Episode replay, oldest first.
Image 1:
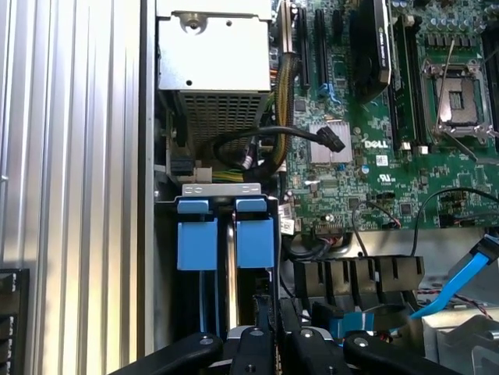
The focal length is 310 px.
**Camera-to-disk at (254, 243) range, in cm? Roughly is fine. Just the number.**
17

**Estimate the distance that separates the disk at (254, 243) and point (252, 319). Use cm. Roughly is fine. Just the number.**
4

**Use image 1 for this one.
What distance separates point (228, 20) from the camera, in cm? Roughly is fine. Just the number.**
18

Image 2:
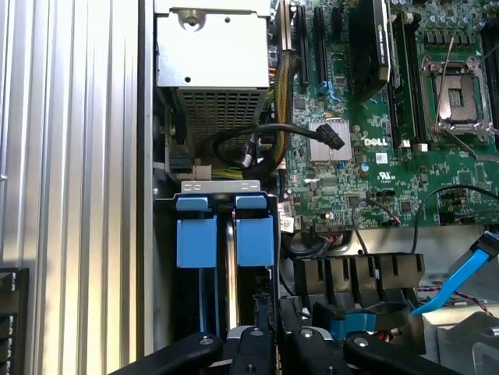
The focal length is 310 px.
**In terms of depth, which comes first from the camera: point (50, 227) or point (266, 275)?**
point (266, 275)

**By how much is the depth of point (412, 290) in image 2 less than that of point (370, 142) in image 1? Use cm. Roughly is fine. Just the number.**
9

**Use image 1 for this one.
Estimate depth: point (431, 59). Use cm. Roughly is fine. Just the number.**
35

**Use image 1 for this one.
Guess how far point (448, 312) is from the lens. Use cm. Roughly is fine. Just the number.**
24

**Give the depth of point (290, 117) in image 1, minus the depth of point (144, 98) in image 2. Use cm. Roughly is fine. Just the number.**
8

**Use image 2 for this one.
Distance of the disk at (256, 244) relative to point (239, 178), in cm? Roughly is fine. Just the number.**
8

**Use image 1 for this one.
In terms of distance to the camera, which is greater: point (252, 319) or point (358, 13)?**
point (358, 13)

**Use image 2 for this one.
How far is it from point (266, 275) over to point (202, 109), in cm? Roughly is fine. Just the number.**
11

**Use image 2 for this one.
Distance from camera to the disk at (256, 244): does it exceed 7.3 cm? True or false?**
true

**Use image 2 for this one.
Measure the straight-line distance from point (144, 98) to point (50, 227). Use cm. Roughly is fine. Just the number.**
23

